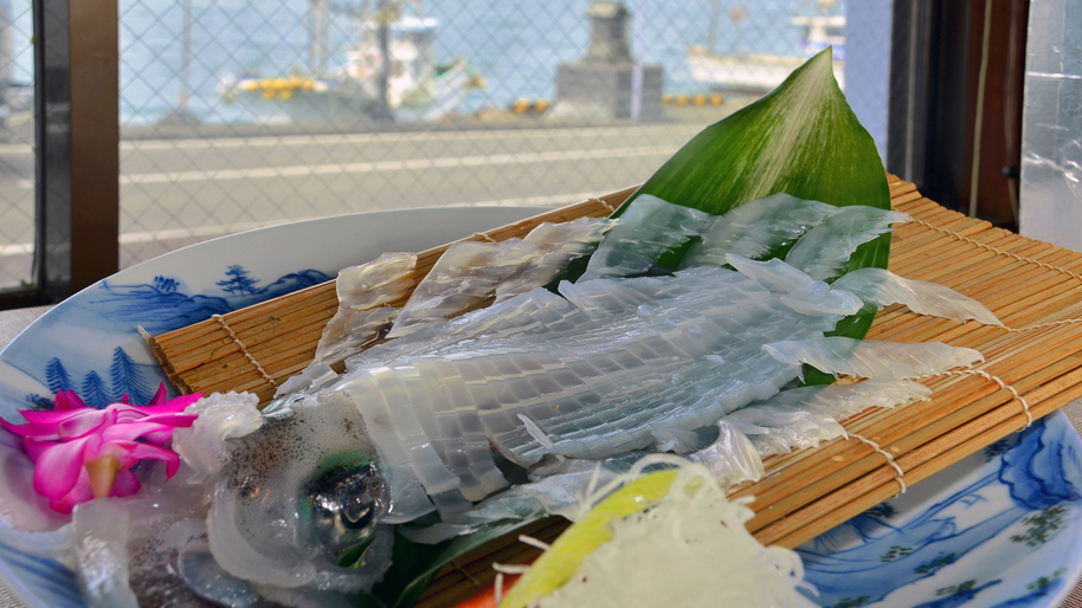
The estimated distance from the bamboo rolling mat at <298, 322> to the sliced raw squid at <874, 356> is 0.204 meters.
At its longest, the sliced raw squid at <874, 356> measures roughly 0.070 meters.
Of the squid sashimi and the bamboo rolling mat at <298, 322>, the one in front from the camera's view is the squid sashimi.
